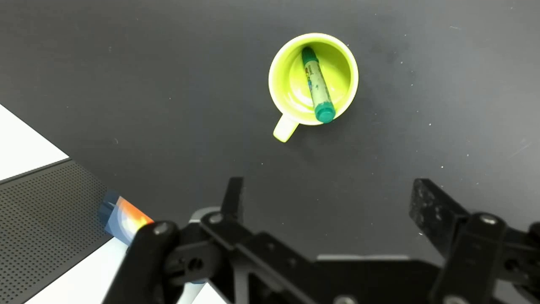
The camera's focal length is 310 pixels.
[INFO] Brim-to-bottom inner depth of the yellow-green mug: 9.2 cm
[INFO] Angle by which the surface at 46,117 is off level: 0 degrees
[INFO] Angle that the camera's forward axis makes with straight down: 20 degrees
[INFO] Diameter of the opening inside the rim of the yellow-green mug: 7.8 cm
